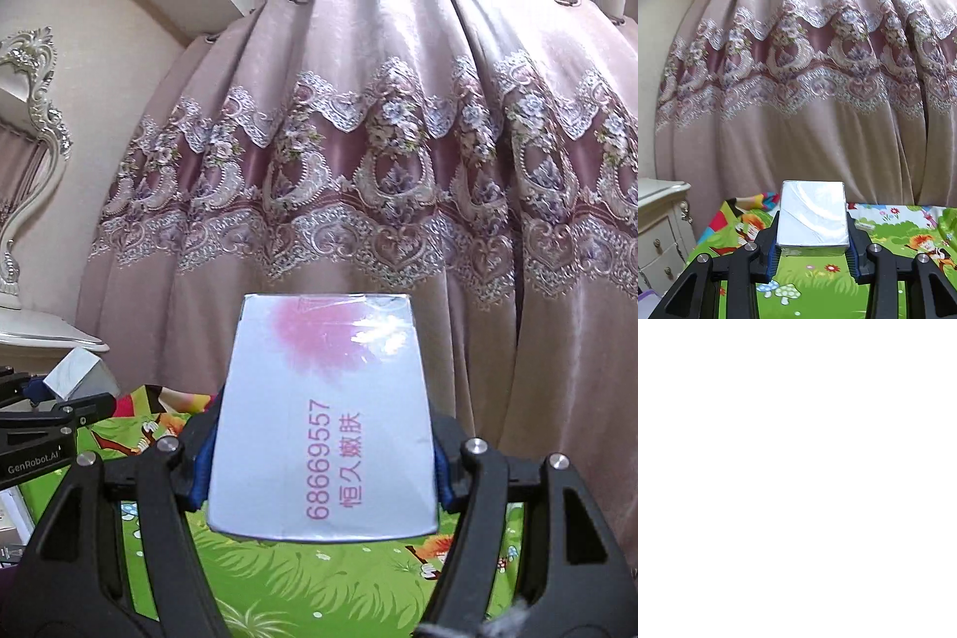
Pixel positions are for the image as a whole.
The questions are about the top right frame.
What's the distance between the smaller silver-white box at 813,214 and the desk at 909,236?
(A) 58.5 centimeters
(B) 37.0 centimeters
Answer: (A) 58.5 centimeters
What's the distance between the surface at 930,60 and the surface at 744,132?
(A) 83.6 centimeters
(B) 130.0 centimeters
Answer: (A) 83.6 centimeters
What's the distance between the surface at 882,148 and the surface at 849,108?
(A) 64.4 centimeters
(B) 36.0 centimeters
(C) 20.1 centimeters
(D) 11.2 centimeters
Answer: (C) 20.1 centimeters
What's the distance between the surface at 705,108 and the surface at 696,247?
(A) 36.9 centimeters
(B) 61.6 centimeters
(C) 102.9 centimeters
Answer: (B) 61.6 centimeters
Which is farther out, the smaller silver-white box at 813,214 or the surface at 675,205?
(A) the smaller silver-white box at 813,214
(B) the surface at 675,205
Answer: (B) the surface at 675,205
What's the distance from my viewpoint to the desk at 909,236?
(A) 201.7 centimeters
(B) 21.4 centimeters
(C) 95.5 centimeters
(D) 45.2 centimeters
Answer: (D) 45.2 centimeters
